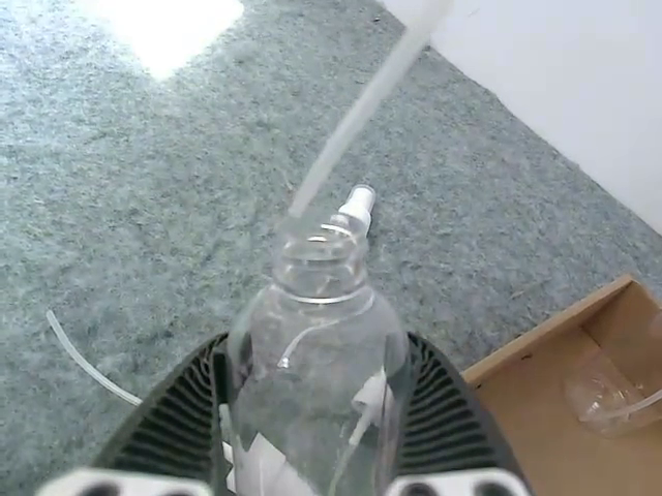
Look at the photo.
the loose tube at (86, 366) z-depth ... 9.9 inches
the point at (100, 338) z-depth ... 10.3 inches
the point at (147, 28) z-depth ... 17.3 inches
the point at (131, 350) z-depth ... 10.3 inches
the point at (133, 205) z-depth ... 12.6 inches
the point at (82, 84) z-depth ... 14.8 inches
